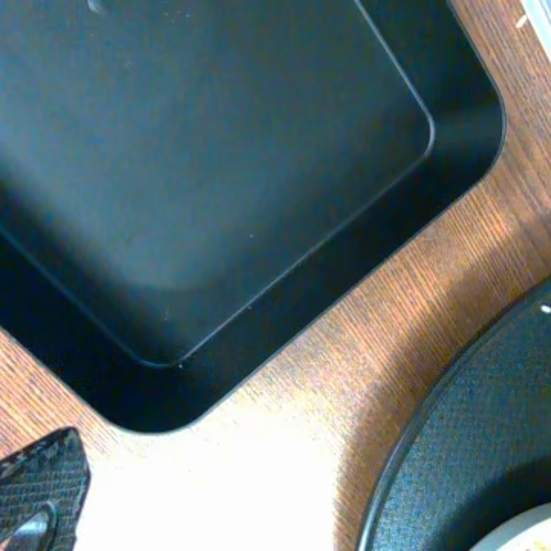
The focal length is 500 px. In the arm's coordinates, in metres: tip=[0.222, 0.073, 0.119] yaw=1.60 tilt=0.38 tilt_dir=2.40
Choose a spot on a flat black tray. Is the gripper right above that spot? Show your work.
Flat black tray: at (147, 182)
Where the gripper would land: (249, 297)
Offset right in the picture ≈ -0.042 m
Offset up in the picture ≈ 0.050 m
Picture right, in the arm's axes = (cos(yaw), sin(yaw)) = (cos(1.60), sin(1.60)) = (-0.029, 1.000)
Picture up, in the arm's axes = (-sin(yaw), cos(yaw)) = (-1.000, -0.029)
Move = offset right × picture right + offset up × picture up = -0.042 × (-0.029, 1.000) + 0.050 × (-1.000, -0.029) = (-0.049, -0.043) m
Target = tip + move = (0.222, 0.073) + (-0.049, -0.043) = (0.173, 0.030) m
Distance to move = √((-0.049)² + (-0.043)²) = 0.065 m
Lined up (within 0.02 m)? 0.065 ≥ 0.02, so no
